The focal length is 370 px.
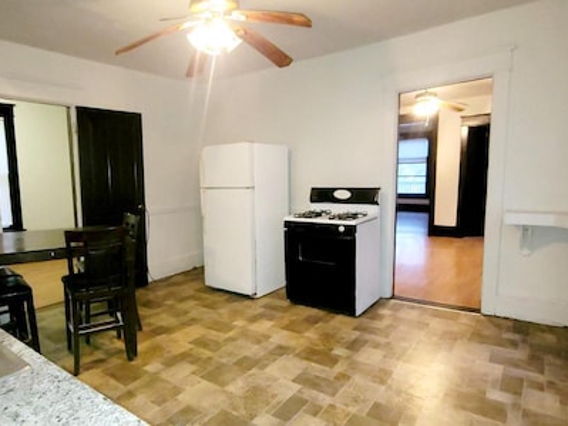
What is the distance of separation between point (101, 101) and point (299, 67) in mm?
2211

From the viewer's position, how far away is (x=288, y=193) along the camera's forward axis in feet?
14.2

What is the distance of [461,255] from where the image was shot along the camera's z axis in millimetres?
5727

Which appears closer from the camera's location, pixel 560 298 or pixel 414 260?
pixel 560 298

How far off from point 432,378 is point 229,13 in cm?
251

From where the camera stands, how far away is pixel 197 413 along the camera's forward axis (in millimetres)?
1983

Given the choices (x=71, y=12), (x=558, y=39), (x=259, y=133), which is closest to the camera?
(x=71, y=12)

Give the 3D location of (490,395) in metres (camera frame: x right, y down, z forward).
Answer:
(1.16, 1.04, 2.25)

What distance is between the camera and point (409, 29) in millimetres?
3352

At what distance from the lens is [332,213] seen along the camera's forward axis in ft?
12.8

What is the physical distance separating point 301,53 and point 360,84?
2.27ft

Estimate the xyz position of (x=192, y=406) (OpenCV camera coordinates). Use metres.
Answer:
(-0.53, 1.10, 2.04)

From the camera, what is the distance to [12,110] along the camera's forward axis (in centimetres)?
508

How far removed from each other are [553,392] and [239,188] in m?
2.77

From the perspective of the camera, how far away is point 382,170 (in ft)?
12.4

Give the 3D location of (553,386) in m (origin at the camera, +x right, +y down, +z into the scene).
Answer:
(1.56, 1.02, 2.35)

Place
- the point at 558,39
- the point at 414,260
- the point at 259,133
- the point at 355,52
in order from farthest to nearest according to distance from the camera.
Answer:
the point at 414,260 → the point at 259,133 → the point at 355,52 → the point at 558,39

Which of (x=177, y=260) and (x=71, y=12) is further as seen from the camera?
(x=177, y=260)

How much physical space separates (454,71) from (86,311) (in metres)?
3.70

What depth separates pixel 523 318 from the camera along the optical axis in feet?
11.0

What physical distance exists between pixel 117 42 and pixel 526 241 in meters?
3.92

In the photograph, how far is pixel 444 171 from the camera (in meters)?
7.29

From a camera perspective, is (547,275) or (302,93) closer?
(547,275)
